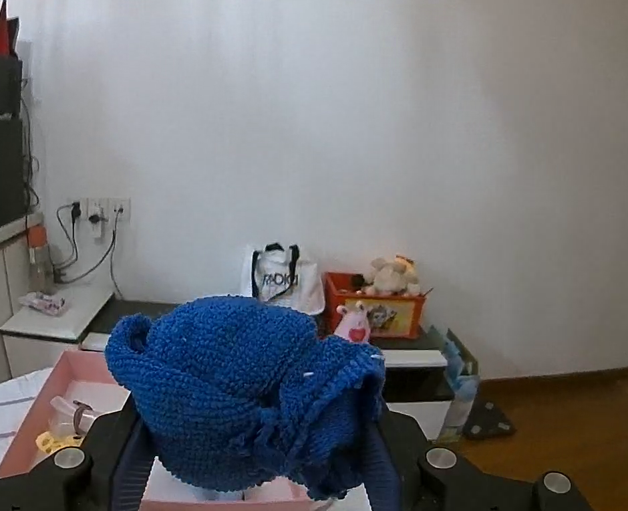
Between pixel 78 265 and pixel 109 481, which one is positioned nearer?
pixel 109 481

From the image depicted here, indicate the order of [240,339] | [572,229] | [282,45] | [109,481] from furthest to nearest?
[572,229], [282,45], [240,339], [109,481]

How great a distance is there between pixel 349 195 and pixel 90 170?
955mm

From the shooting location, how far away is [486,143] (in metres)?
1.518

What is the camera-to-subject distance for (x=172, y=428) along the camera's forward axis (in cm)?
8.6

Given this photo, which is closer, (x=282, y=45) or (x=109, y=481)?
(x=109, y=481)

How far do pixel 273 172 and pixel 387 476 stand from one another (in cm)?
140.5

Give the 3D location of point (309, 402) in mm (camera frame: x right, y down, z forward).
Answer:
(0, 33, 88)

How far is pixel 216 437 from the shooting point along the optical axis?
86mm

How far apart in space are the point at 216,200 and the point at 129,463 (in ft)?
4.612

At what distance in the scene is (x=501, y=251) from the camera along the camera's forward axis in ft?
5.413

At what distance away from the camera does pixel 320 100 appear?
1390 millimetres

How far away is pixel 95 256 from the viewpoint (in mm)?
1397

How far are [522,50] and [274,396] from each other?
6.149ft

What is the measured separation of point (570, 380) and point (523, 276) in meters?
0.847

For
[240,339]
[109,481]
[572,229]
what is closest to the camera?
[109,481]

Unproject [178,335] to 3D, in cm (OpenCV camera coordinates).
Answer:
(-3.1, 1.9, 9.2)

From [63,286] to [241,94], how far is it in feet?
3.240

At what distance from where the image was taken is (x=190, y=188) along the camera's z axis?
139.8 cm

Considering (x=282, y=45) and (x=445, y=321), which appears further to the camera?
(x=445, y=321)

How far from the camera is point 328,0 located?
1299 mm

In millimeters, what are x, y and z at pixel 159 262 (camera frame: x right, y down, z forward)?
(-570, 23, 1448)

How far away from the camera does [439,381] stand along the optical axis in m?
1.382
